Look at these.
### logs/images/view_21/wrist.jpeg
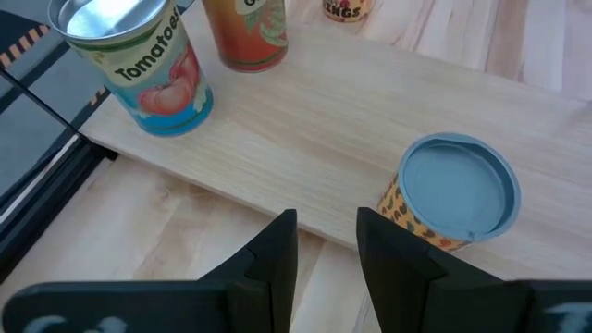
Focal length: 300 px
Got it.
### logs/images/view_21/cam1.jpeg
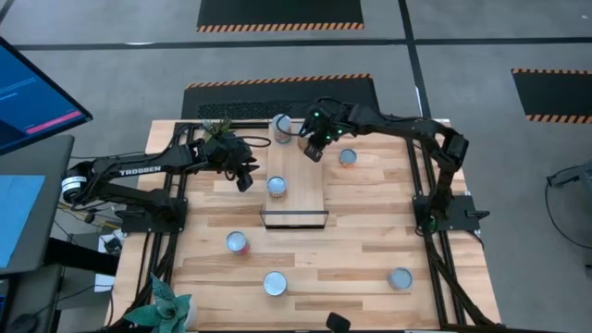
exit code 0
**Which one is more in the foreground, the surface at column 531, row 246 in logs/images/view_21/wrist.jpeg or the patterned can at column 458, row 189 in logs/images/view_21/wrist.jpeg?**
the patterned can at column 458, row 189 in logs/images/view_21/wrist.jpeg

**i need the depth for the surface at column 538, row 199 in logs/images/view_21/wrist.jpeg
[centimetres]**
21.8 cm

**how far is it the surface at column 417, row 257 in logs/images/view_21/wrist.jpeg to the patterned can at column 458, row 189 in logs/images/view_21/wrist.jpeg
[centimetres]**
12.0 cm

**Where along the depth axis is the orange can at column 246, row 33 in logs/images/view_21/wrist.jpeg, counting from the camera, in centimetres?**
25.2 cm

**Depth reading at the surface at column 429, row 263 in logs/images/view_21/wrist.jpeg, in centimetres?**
6.5 cm

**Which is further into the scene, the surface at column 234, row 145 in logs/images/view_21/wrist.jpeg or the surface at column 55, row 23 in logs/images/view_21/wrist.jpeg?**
the surface at column 234, row 145 in logs/images/view_21/wrist.jpeg

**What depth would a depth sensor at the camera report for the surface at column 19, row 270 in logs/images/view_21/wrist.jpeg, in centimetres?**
24.4 cm

